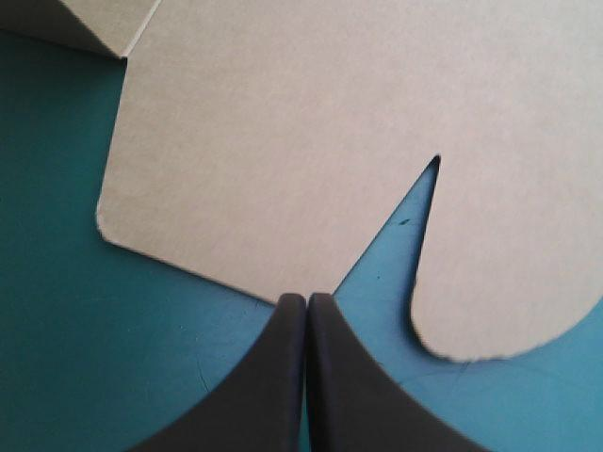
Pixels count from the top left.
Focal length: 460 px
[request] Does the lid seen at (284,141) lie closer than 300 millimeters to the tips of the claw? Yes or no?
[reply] Yes
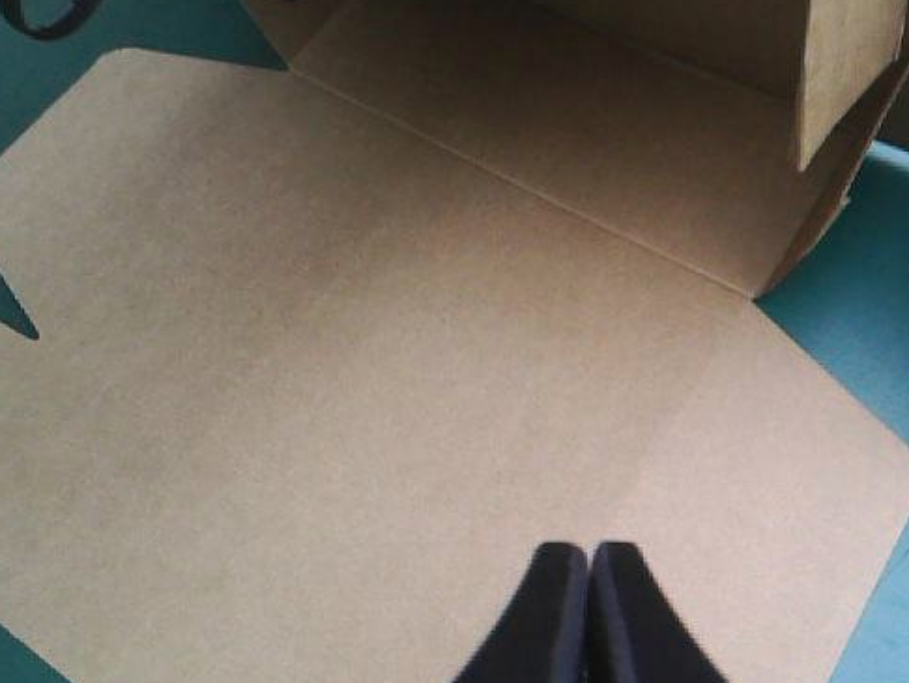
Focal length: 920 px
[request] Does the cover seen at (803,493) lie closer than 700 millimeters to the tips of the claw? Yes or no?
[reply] Yes
